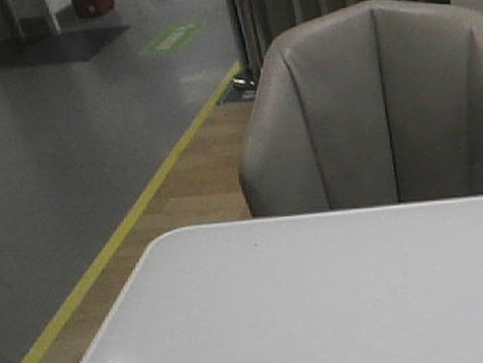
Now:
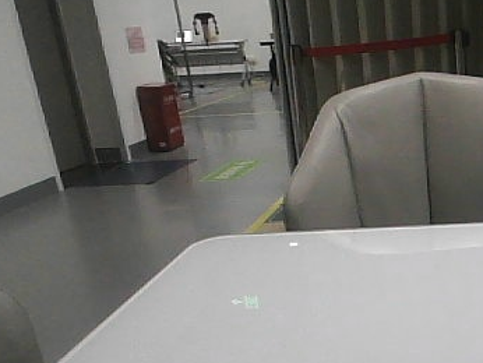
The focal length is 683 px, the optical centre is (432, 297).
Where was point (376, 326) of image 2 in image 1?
out of view
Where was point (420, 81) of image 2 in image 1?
[372, 13]
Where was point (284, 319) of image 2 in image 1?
[256, 356]
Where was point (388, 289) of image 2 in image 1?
[358, 307]
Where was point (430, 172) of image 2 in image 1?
[390, 116]
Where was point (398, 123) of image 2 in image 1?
[352, 65]
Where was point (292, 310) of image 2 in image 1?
[264, 343]
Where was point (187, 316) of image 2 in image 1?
[159, 354]
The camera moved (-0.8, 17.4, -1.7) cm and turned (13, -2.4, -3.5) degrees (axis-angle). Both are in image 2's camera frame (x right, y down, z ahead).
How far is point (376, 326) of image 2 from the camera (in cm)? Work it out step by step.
In image 1: out of view, so can't triangulate
Estimated depth ≈ 62.5 cm
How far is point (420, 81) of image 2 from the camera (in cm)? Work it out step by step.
In image 1: (372, 13)
Lens distortion: small
Corrected for the turn = (372, 13) rotated by (-13, 2.4, 3.5) degrees = (415, 180)
Disparity in y = 180 - 81 = 99 px
Pixels from centre = 180 - 297 = -117 px
Depth = (focal length × move down - pixels from centre × move ahead) / disparity = (683 × 17.4 - (-117) × (-1.7)) / 99 = (11884.2 - 198.9) / 99 = 11685.3 / 99 = 118.0 cm
